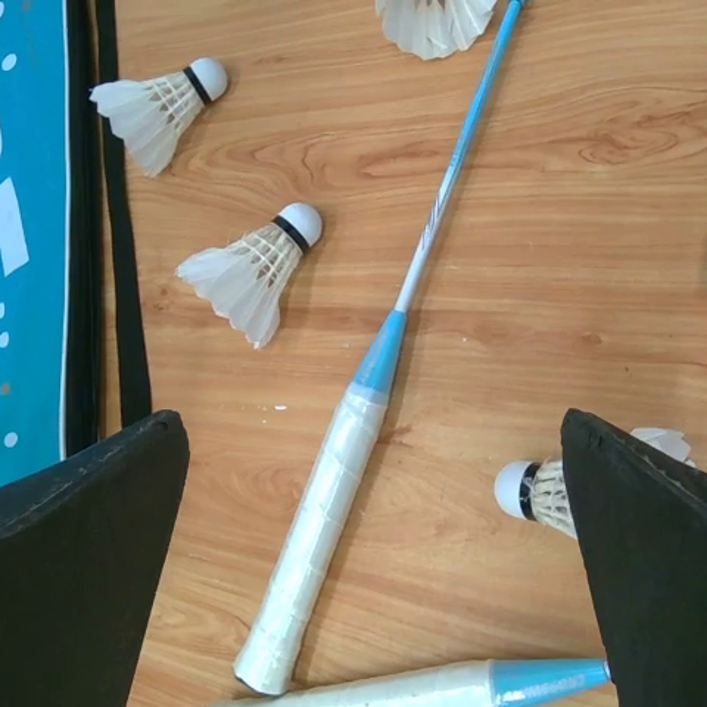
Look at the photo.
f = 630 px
(1) What lateral correction lines the TCP up with the white feather shuttlecock @ [435, 28]? I need it in centimeters.
Solution: Right: 3.9 centimeters.
(2) Distance the end effector must still advance to draw level with the white feather shuttlecock @ [435, 28]? I need it in centimeters.
Solution: 29.0 centimeters.
